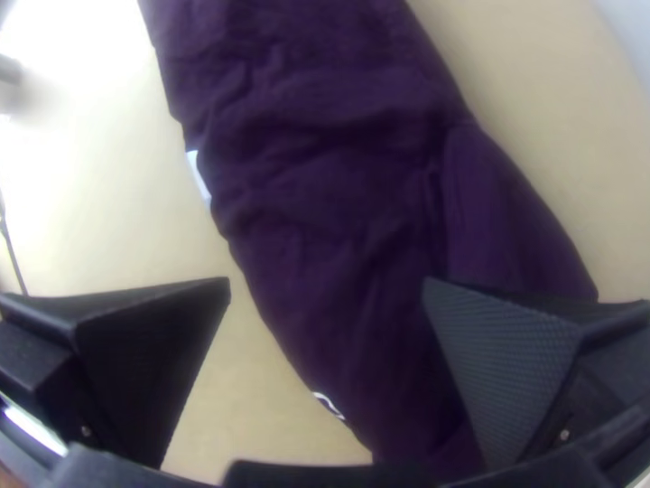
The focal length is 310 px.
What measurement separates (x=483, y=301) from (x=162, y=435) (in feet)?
0.31

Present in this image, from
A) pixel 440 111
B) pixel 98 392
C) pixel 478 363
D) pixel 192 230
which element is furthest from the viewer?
pixel 192 230

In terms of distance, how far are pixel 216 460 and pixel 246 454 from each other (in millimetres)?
44

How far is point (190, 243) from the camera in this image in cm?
22.4

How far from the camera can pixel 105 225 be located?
0.758 ft

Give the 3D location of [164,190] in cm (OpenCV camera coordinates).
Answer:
(-12.8, -4.0, 22.1)

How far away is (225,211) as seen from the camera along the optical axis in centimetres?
17.8

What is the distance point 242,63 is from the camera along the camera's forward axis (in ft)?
0.58

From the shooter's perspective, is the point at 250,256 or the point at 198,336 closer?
the point at 198,336

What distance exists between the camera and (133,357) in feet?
0.18

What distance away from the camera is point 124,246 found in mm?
231

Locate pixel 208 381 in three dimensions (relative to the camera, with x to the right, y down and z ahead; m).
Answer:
(-0.101, 0.123, 0.240)

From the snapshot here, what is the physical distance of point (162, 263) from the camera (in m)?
0.23

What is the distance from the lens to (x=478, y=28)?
0.18m

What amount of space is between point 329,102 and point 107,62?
244 millimetres

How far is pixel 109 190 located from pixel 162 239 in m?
0.07

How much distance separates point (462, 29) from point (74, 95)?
382mm

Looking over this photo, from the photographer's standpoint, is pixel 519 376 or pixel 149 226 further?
pixel 149 226

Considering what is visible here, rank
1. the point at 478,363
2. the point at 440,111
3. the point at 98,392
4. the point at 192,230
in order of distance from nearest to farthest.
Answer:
1. the point at 98,392
2. the point at 478,363
3. the point at 440,111
4. the point at 192,230

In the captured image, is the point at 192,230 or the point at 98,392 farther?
the point at 192,230

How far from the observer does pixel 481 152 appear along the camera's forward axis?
16.5 centimetres

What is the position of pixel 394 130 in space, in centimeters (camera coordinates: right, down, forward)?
(4.1, -6.5, 16.8)

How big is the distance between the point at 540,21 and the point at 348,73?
20.5 centimetres
